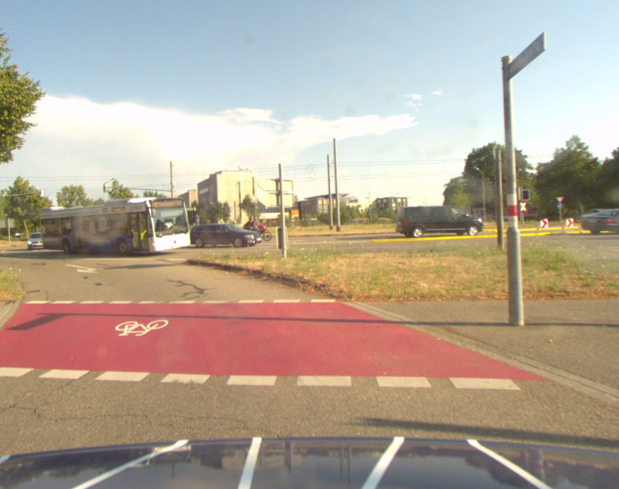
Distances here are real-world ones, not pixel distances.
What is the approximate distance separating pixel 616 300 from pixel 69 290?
1240 cm

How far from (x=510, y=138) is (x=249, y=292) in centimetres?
647

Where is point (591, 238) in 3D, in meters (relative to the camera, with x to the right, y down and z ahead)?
(14.28, -0.39, 23.81)

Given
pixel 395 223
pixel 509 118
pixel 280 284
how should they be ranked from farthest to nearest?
pixel 395 223 → pixel 280 284 → pixel 509 118

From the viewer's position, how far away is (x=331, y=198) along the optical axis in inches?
1910

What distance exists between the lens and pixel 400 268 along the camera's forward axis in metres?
12.5

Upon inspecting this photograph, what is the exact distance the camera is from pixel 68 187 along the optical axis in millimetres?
63406

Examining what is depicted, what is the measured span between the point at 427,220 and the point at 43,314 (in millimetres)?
23069

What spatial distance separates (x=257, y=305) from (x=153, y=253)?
44.0 feet

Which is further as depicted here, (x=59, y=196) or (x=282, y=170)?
(x=59, y=196)

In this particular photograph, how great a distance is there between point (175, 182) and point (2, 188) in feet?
86.5

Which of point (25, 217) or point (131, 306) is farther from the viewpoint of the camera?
point (25, 217)

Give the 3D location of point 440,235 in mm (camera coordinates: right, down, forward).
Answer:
(8327, -639, 29112)

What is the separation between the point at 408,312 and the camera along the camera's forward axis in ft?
24.8

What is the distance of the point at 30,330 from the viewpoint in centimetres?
685

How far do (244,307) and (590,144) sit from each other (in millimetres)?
77157

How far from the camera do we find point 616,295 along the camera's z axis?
26.6ft

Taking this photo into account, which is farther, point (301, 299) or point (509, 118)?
point (301, 299)

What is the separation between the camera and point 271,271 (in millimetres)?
12093

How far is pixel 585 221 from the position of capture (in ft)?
83.8

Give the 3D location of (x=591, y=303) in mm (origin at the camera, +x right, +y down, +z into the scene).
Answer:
(4658, 977, 7812)

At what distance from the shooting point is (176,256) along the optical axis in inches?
825

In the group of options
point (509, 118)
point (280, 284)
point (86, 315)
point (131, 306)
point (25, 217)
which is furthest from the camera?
point (25, 217)
